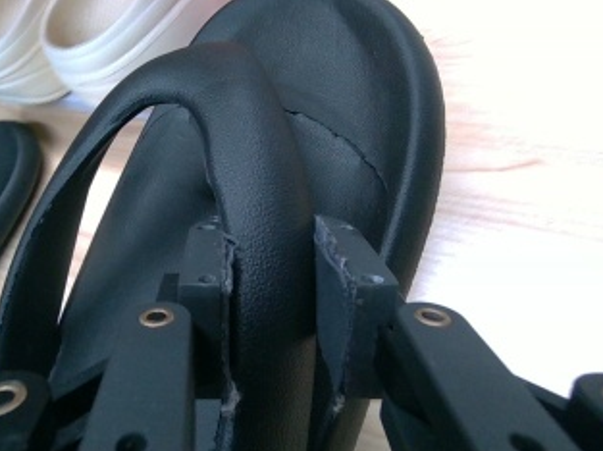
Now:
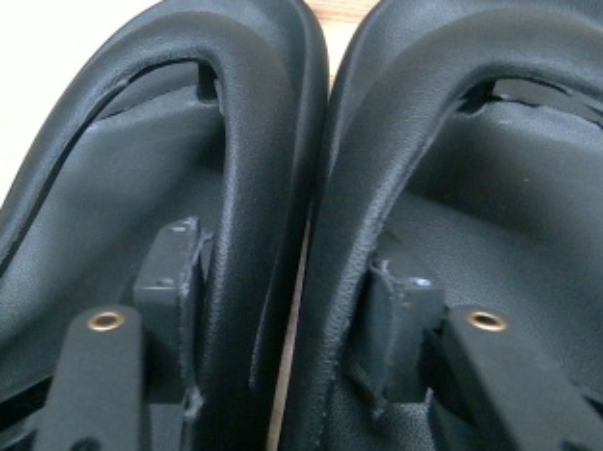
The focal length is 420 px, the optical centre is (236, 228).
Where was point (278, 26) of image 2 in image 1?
[0, 159]
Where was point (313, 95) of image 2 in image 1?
[5, 203]
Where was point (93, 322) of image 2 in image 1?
on the gripper
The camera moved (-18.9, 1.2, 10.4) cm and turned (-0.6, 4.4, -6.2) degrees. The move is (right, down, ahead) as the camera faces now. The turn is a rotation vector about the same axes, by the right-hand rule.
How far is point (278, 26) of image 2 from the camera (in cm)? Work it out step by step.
Match in image 1: (0, 159)
Lens distortion: small
Corrected for the turn = (0, 159) rotated by (0.6, -4.4, 6.2) degrees = (-35, 123)
Parallax in x = -35 - 278 = -313 px
Pixels from centre = -35 - 236 = -271 px
Depth = (focal length * move right - pixels from centre * move ahead) / parallax = (420 * (-18.9) - (-271) * 10.4) / (-313) = (-7938 - (-2818.4)) / (-313) = -5119.6 / (-313) = 16.4 cm
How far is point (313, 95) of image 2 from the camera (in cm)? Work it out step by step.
Match in image 1: (5, 203)
Lens distortion: small
Corrected for the turn = (5, 203) rotated by (0.6, -4.4, 6.2) degrees = (-35, 170)
Parallax in x = -35 - 313 = -348 px
Pixels from centre = -35 - 236 = -271 px
Depth = (focal length * move right - pixels from centre * move ahead) / parallax = (420 * (-18.9) - (-271) * 10.4) / (-348) = (-7938 - (-2818.4)) / (-348) = -5119.6 / (-348) = 14.7 cm
